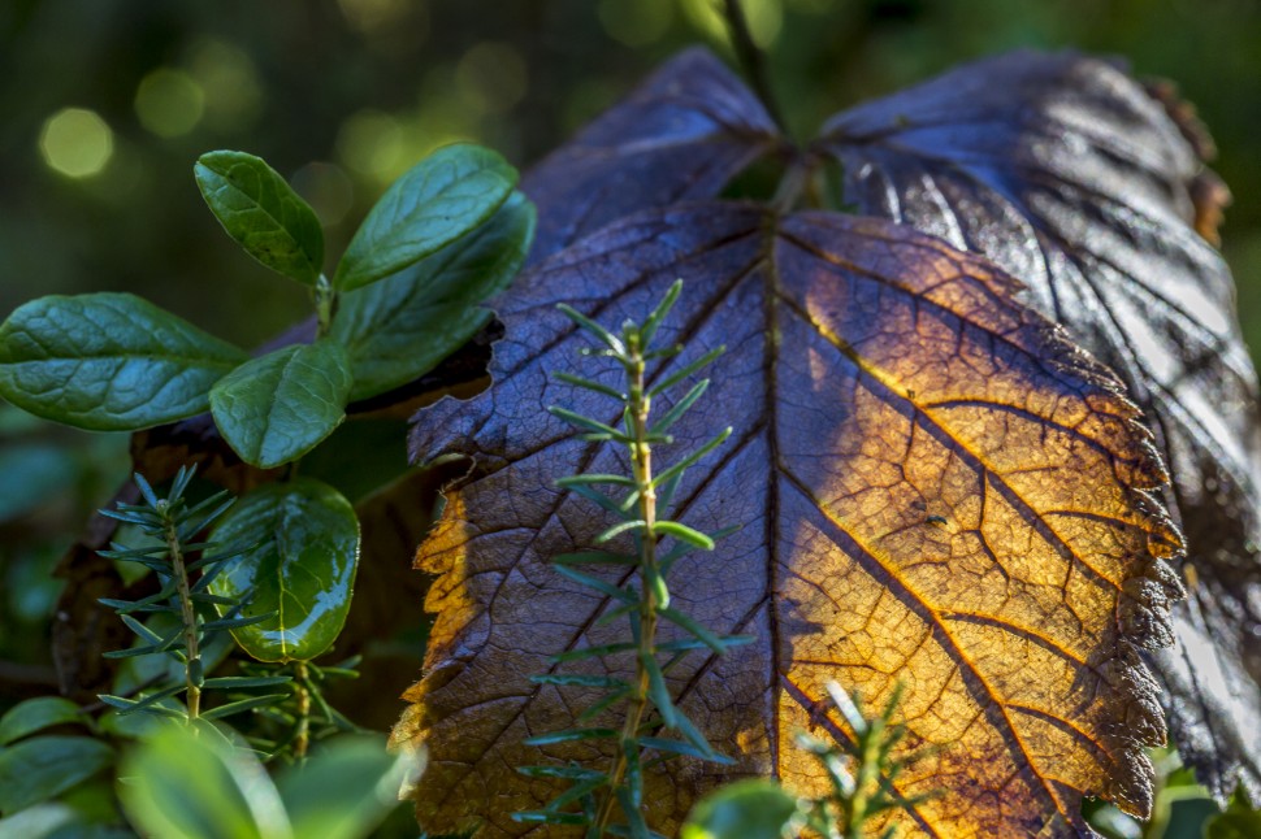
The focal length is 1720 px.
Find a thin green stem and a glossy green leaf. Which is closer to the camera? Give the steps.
Thin green stem: at (185, 617), depth: about 16.3 cm
Glossy green leaf: at (432, 301), depth: about 19.9 cm
Comparison: 16.3 < 19.9
Closer to the camera: thin green stem
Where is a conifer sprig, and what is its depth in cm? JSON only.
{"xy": [182, 601], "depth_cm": 16.4}
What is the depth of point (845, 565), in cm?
17.9
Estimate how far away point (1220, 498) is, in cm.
21.2
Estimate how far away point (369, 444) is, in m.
0.210
